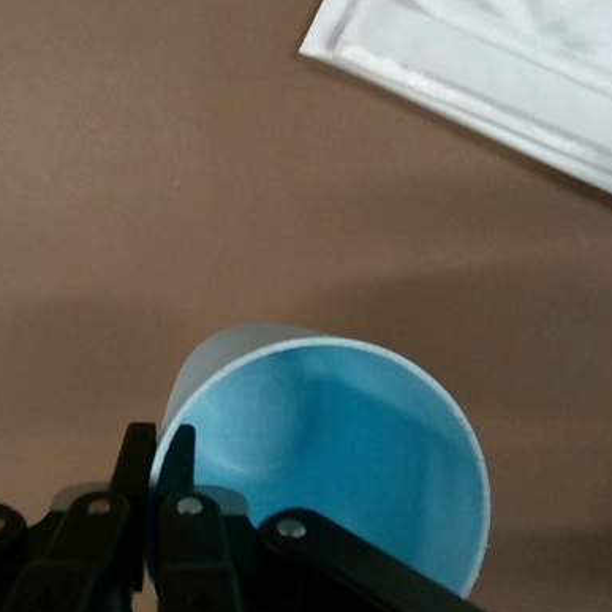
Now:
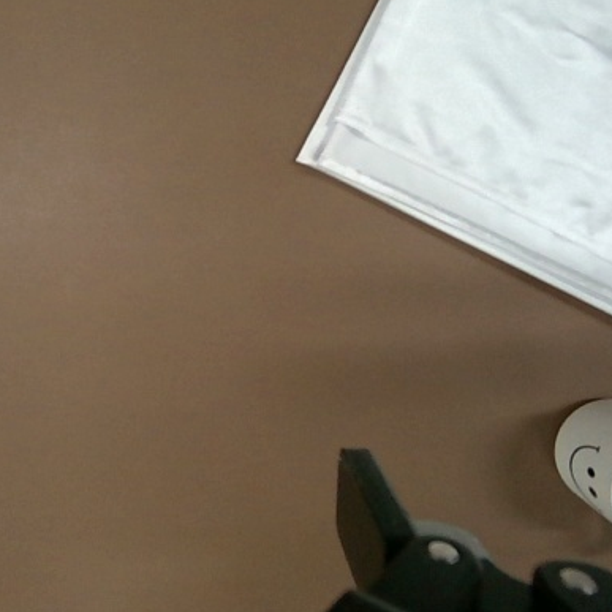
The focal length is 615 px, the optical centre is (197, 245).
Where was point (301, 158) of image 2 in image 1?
[307, 48]
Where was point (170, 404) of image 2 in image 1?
[110, 434]
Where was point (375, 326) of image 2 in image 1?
[428, 319]
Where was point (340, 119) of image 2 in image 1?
out of view
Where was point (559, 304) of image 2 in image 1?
out of view
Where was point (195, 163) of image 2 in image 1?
[134, 61]
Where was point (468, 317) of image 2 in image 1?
[584, 304]
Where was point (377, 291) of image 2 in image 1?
[432, 264]
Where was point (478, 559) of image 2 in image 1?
on the gripper
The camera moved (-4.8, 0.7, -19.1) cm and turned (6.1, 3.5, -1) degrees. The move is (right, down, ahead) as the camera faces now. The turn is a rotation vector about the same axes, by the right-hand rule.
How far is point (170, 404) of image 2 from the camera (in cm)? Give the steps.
In image 1: (110, 434)
Lens distortion: small
Without the rotation = (110, 434) rotated by (-6.1, -3.5, 1) degrees = (63, 509)
Shift in x = 63 - 170 = -107 px
Pixels from centre = 63 - 197 = -134 px
Depth = (focal length * move right - pixels from centre * move ahead) / shift = (615 * (-4.8) - (-134) * (-19.1)) / (-107) = (-2952 - 2559.4) / (-107) = -5511.4 / (-107) = 51.5 cm
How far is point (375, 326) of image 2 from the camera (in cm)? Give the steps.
In image 1: (428, 319)
Lens distortion: small
Without the rotation = (428, 319) rotated by (-6.1, -3.5, 1) degrees = (388, 388)
Shift in y = 388 - 326 = 62 px
Pixels from centre = 388 - 245 = 143 px
Depth = (focal length * move down - pixels from centre * move ahead) / shift = (615 * 0.7 - 143 * (-19.1)) / 62 = (430.5 - (-2731.3)) / 62 = 3161.8 / 62 = 51.0 cm
